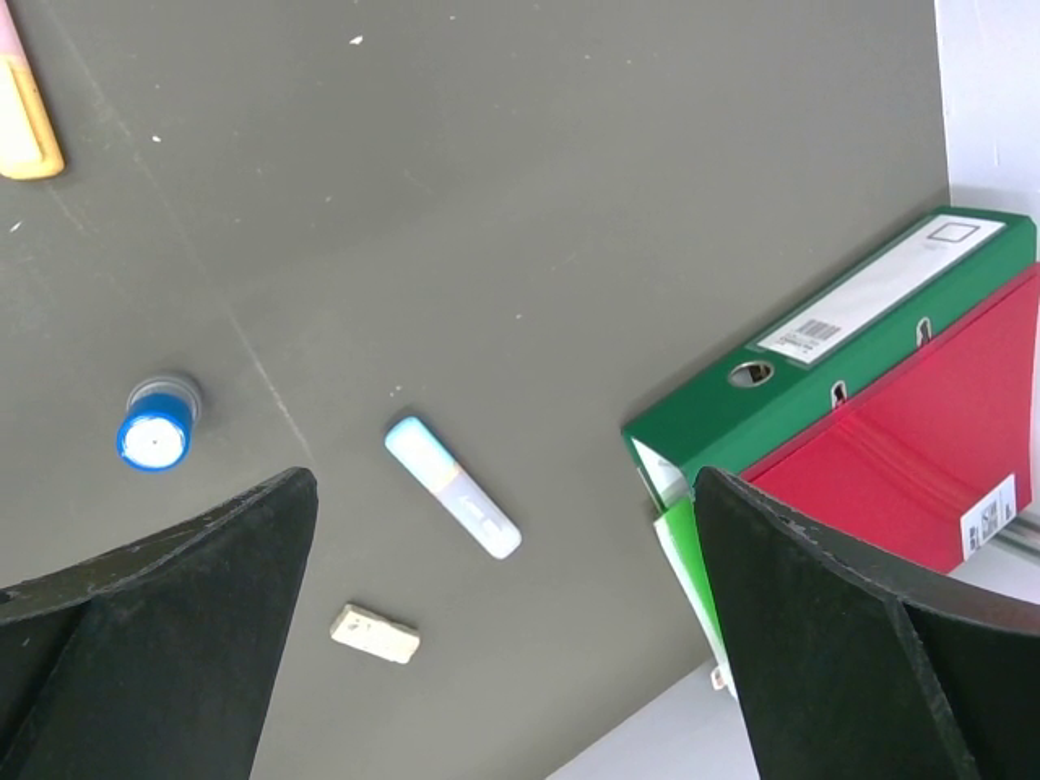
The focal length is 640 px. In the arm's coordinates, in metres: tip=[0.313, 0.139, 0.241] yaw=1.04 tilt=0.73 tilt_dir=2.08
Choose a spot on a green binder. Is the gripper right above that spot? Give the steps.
Green binder: pixel (821, 353)
Going straight down, the gripper lands at: (336, 335)
Gap right in the image ≈ 0.292 m
Gap up in the image ≈ -0.018 m
Image right, in the arm's axes = (cos(yaw), sin(yaw)) = (cos(1.04), sin(1.04)) = (0.506, 0.862)
Image up, in the arm's axes = (-sin(yaw), cos(yaw)) = (-0.862, 0.506)
Move = gap right × image right + gap up × image up = 0.292 × (0.506, 0.862) + (-0.018) × (-0.862, 0.506) = (0.163, 0.243) m
Target = tip + move = (0.313, 0.139) + (0.163, 0.243) = (0.476, 0.382) m
Distance to move = √(0.163² + 0.243²) = 0.293 m
Lined up (within 0.02 m)? 0.293 ≥ 0.02, so no
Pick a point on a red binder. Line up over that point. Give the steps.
Red binder: pixel (915, 467)
Going straight down, the gripper lands at: (336, 335)
Gap right in the image ≈ 0.400 m
Gap up in the image ≈ -0.111 m
Image right, in the arm's axes = (cos(yaw), sin(yaw)) = (cos(1.04), sin(1.04)) = (0.506, 0.862)
Image up, in the arm's axes = (-sin(yaw), cos(yaw)) = (-0.862, 0.506)
Move = gap right × image right + gap up × image up = 0.400 × (0.506, 0.862) + (-0.111) × (-0.862, 0.506) = (0.298, 0.289) m
Target = tip + move = (0.313, 0.139) + (0.298, 0.289) = (0.611, 0.428) m
Distance to move = √(0.298² + 0.289²) = 0.415 m
Lined up already (within 0.02 m)? 0.415 ≥ 0.02, so no
